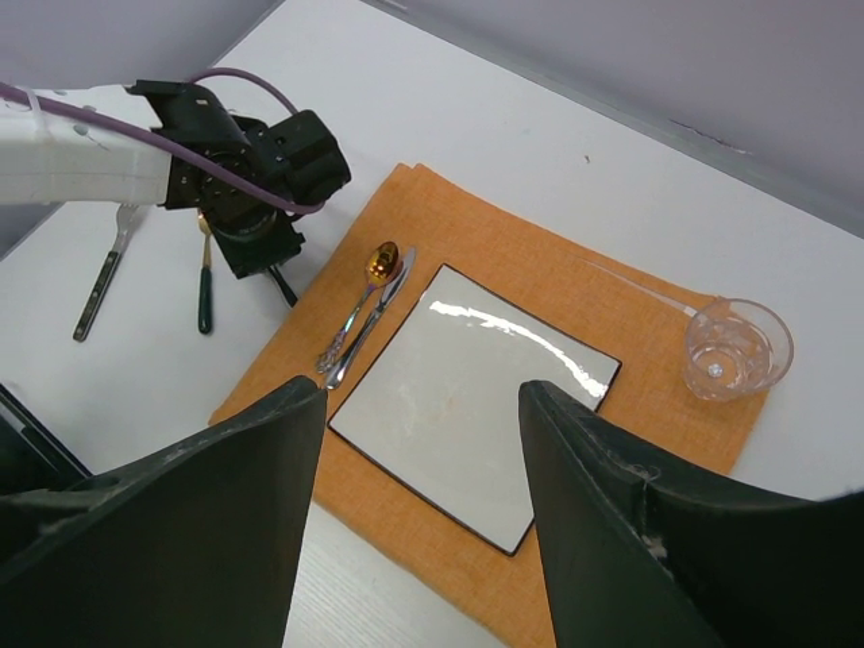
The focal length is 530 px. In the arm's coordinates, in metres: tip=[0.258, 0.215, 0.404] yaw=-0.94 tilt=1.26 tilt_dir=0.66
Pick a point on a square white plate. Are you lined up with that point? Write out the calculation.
Square white plate: at (434, 411)
Where the gripper would land if it went straight down: (460, 492)
Offset right in the image ≈ -0.025 m
Offset up in the image ≈ 0.079 m
Image right, in the arm's axes = (cos(yaw), sin(yaw)) = (cos(-0.94), sin(-0.94)) = (0.590, -0.808)
Image up, in the arm's axes = (-sin(yaw), cos(yaw)) = (0.808, 0.590)
Move = offset right × image right + offset up × image up = -0.025 × (0.590, -0.808) + 0.079 × (0.808, 0.590) = (0.049, 0.067) m
New position = tip + move = (0.258, 0.215) + (0.049, 0.067) = (0.307, 0.282) m
Length of the move = √(0.049² + 0.067²) = 0.083 m
Lined up (within 0.02 m)? 0.083 ≥ 0.02, so no
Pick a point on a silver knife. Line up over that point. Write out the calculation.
Silver knife: at (334, 378)
Where the gripper would land if it went straight down: (460, 492)
Offset right in the image ≈ -0.131 m
Offset up in the image ≈ 0.114 m
Image right, in the arm's axes = (cos(yaw), sin(yaw)) = (cos(-0.94), sin(-0.94)) = (0.590, -0.808)
Image up, in the arm's axes = (-sin(yaw), cos(yaw)) = (0.808, 0.590)
Move = offset right × image right + offset up × image up = -0.131 × (0.590, -0.808) + 0.114 × (0.808, 0.590) = (0.015, 0.173) m
New position = tip + move = (0.258, 0.215) + (0.015, 0.173) = (0.273, 0.388) m
Length of the move = √(0.015² + 0.173²) = 0.174 m
Lined up to begin with (within 0.02 m)? 0.174 ≥ 0.02, so no
